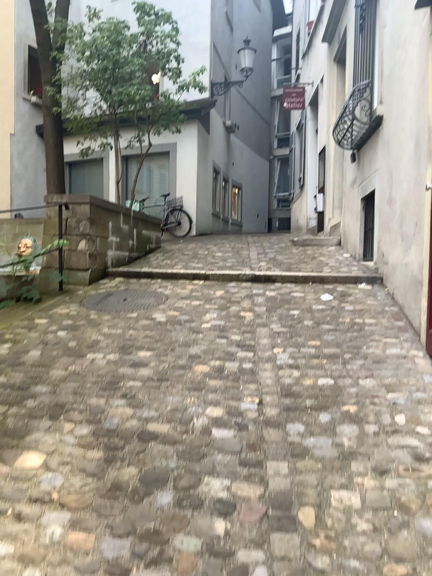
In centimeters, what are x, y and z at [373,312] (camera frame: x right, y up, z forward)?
(117, -23, 355)

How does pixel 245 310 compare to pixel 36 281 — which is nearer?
pixel 245 310

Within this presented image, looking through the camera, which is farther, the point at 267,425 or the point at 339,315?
the point at 339,315

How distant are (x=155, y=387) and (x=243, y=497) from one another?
88 cm

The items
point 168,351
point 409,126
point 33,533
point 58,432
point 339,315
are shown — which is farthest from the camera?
point 409,126

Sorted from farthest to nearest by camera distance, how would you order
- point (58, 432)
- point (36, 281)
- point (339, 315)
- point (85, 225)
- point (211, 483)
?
point (85, 225) → point (36, 281) → point (339, 315) → point (58, 432) → point (211, 483)

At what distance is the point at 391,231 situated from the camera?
4.18m

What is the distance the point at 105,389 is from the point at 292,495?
1.10 m

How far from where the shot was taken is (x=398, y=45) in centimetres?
360

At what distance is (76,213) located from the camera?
4.63 m

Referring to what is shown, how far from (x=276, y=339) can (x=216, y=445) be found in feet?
4.00

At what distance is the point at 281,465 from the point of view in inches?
72.0

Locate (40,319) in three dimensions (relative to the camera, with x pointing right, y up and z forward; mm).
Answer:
(-1246, -270, 3414)

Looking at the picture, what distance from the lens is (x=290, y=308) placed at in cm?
371

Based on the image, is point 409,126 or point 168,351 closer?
point 168,351

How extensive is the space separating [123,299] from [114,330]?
752 millimetres

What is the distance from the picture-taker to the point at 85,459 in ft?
6.05

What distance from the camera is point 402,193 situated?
399 centimetres

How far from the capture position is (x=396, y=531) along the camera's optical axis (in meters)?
1.48

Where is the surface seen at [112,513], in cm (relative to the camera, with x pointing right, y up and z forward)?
(-34, -76, 158)

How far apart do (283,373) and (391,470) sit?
911 mm

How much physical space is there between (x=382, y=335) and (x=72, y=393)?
76.7 inches

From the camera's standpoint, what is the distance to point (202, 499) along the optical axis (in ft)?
5.40
